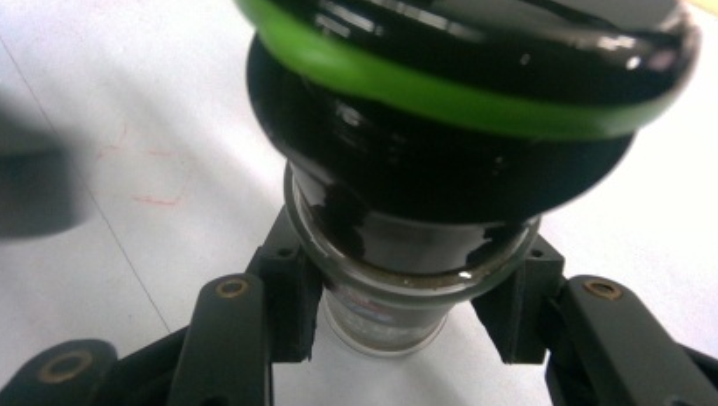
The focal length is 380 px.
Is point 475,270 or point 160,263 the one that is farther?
point 160,263

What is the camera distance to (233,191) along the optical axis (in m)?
0.149

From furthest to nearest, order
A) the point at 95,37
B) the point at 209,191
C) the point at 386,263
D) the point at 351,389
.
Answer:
the point at 95,37 > the point at 209,191 > the point at 351,389 > the point at 386,263

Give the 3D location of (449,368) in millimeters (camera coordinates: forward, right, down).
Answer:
(118, 28, 52)

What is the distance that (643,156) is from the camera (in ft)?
0.522

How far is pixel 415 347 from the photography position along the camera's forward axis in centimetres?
11.8

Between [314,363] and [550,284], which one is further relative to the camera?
[314,363]

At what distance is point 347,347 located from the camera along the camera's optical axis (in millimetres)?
119

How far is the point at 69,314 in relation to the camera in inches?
4.96

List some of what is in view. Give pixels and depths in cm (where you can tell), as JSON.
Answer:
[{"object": "cap", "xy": [461, 90]}, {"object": "bottle", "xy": [400, 256], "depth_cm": 5.9}]

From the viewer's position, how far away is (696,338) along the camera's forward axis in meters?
0.123

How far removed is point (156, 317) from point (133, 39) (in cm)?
14.8

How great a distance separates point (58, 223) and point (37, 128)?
2.10 inches

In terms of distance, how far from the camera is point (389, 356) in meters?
0.119

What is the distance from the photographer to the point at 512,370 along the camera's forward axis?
118mm

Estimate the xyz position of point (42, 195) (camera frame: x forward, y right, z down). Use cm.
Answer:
(14.8, -12.5, -0.3)

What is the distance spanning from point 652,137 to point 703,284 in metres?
0.066

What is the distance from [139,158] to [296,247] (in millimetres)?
115
